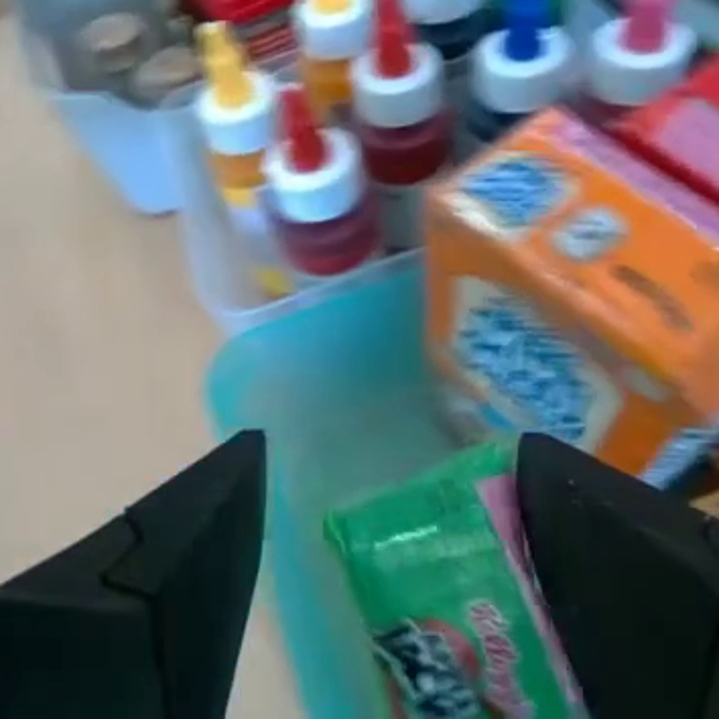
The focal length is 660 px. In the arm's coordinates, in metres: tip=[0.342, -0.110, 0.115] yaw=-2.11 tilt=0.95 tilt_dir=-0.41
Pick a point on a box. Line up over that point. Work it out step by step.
Box: pixel (616, 303)
Where the gripper would land: (404, 481)
Error right in the image ~ 0.042 m
Error up in the image ~ 0.031 m
Image right, in the arm's axes = (cos(yaw), sin(yaw)) = (cos(-2.11), sin(-2.11)) = (-0.513, -0.858)
Image up, in the arm's axes = (-sin(yaw), cos(yaw)) = (0.858, -0.513)
Move = error right * image right + error up * image up = 0.042 * (-0.513, -0.858) + 0.031 * (0.858, -0.513) = (0.005, -0.052) m
Target = tip + move = (0.342, -0.110) + (0.005, -0.052) = (0.347, -0.162) m
Length of the move = sqrt(0.005**2 + (-0.052)**2) = 0.052 m
Lined up before moving (within 0.02 m)? 0.052 >= 0.02, so no
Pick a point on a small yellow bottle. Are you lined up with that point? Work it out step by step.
Small yellow bottle: pixel (328, 39)
Where the gripper would land: (404, 481)
Error right in the image ~ -0.020 m
Error up in the image ~ 0.179 m
Image right, in the arm's axes = (cos(yaw), sin(yaw)) = (cos(-2.11), sin(-2.11)) = (-0.513, -0.858)
Image up, in the arm's axes = (-sin(yaw), cos(yaw)) = (0.858, -0.513)
Move = error right * image right + error up * image up = -0.020 * (-0.513, -0.858) + 0.179 * (0.858, -0.513) = (0.164, -0.075) m
Target = tip + move = (0.342, -0.110) + (0.164, -0.075) = (0.506, -0.185) m
Length of the move = sqrt(0.164**2 + (-0.075)**2) = 0.180 m
Lined up (within 0.02 m)? 0.180 >= 0.02, so no
